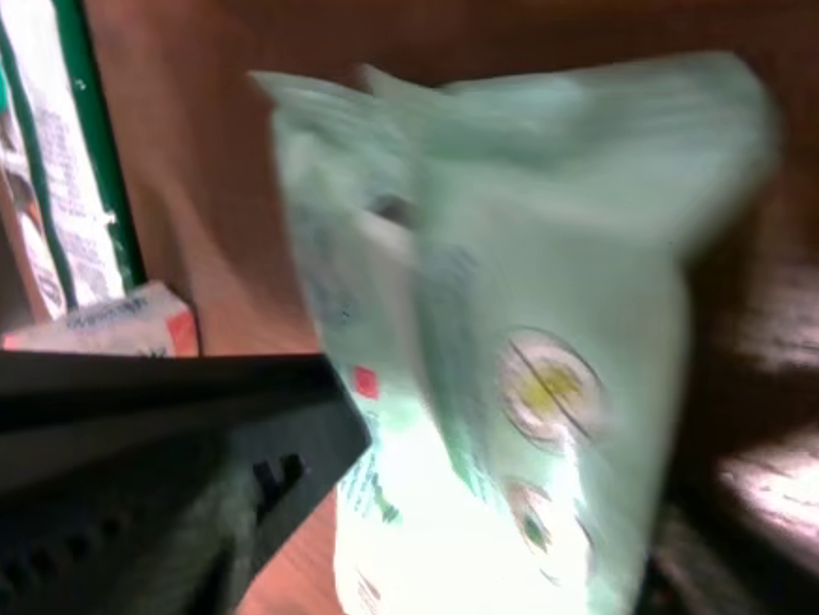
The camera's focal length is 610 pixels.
[request] Is 9 cm more than the distance from the fingertips to the pale green packet at x=589, y=167? Return a boolean.
[reply] true
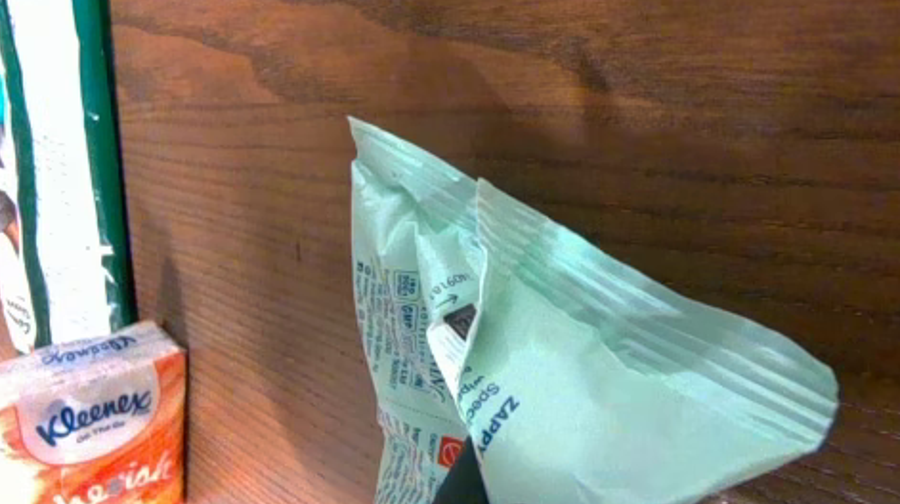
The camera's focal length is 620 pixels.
[request] Is 1.9 cm more than the distance from the fingertips to the pale green packet at x=639, y=399? Return a boolean.
[reply] false
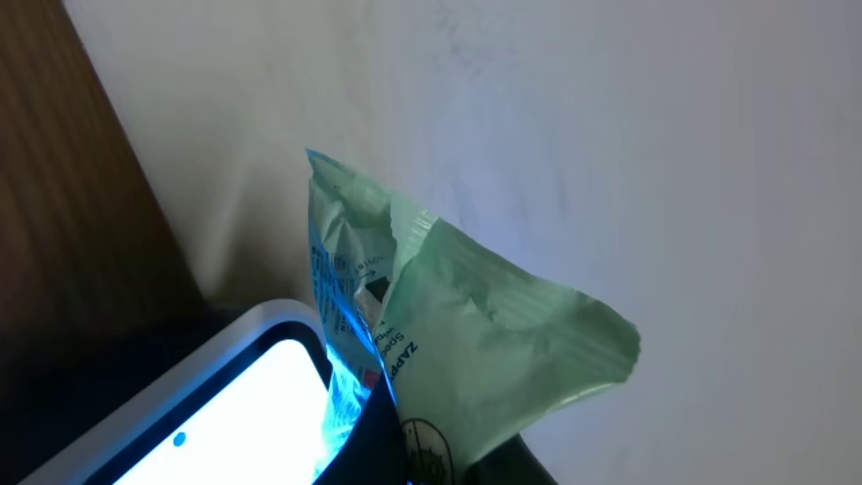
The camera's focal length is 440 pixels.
[request] Is 1 cm more than the distance from the fingertips to the pale green packet at x=501, y=345? Return a boolean.
[reply] false
